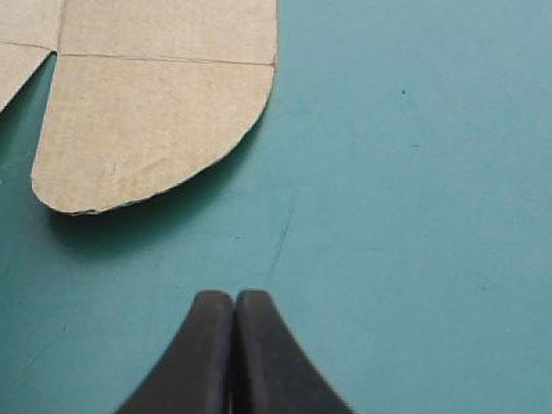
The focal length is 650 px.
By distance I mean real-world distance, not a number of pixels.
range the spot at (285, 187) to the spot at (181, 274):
2.2 inches
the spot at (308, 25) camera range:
11.9 inches
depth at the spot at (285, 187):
10.4 inches
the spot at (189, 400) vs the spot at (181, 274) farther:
The spot at (181, 274)
